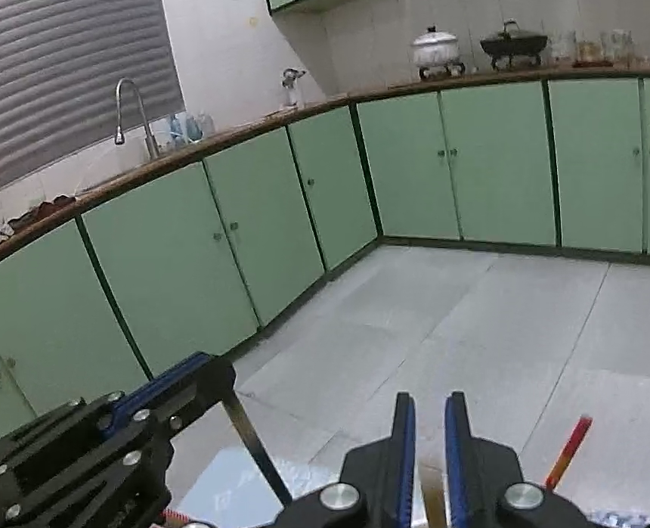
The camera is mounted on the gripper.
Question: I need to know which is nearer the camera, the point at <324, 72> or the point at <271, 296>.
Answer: The point at <271, 296>.

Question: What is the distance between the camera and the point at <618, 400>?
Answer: Approximately 99 cm.

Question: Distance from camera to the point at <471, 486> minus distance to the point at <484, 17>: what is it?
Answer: Approximately -192 cm.

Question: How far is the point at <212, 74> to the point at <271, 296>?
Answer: Approximately 119 cm.

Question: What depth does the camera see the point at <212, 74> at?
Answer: Approximately 218 cm.

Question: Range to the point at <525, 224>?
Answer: Approximately 182 cm.

